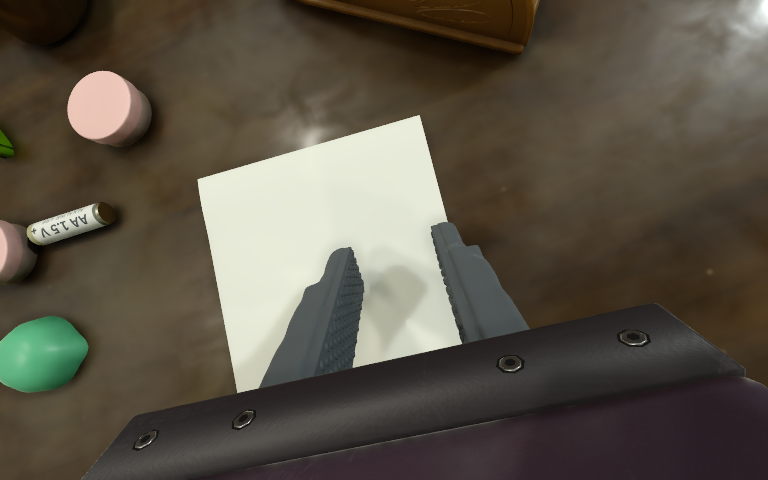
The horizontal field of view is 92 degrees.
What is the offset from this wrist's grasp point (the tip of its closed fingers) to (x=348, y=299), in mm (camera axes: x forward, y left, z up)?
(-37, 20, -15)

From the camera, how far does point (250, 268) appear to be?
21.7cm

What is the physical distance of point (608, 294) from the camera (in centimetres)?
19.1

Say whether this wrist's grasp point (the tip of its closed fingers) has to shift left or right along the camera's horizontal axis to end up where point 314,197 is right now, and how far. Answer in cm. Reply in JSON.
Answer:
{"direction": "left", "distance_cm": 4.7}

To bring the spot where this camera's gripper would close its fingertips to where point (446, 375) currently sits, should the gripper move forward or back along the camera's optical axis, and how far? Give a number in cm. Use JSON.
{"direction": "back", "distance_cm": 11.9}

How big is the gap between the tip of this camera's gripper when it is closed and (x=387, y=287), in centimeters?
2.7

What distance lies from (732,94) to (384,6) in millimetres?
189

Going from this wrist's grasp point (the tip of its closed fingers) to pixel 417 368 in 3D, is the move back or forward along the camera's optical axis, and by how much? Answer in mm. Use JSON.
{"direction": "back", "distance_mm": 115}

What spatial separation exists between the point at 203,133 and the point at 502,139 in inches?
7.05

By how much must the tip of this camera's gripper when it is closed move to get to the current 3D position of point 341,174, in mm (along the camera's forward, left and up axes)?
(28, 31, 47)

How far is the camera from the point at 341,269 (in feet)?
0.518

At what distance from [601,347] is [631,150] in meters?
0.175

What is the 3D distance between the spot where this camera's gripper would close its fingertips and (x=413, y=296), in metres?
0.030

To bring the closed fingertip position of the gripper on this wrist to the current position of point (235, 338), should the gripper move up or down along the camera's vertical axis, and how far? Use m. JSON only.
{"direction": "down", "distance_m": 0.048}

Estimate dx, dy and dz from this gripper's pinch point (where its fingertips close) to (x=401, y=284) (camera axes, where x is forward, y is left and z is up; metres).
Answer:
(0.019, -0.003, -0.016)

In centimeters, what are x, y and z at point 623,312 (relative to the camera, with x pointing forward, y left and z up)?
(6.9, -4.5, -1.3)

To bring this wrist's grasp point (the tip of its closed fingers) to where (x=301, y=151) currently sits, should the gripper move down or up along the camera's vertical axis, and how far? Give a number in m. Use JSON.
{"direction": "up", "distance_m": 0.061}

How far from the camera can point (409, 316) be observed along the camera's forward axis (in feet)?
0.664

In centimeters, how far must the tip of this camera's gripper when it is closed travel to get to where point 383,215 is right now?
3.3

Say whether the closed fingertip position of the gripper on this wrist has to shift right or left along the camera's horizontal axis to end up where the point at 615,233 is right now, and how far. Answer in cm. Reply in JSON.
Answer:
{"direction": "right", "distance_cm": 11.4}
